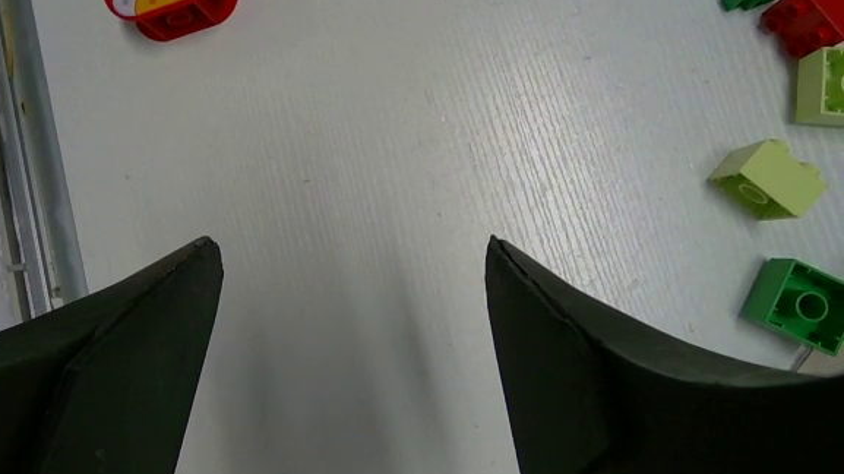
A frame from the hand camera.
To line up with the gripper, the green lego seen at [777, 186] must be moved to the left in this image.
Along the image's vertical axis, the green brick seen at [796, 300] is displaced from the green lego seen at [777, 186] in this direction: down.
The gripper lines up with the green brick seen at [796, 300] by moving to the right.
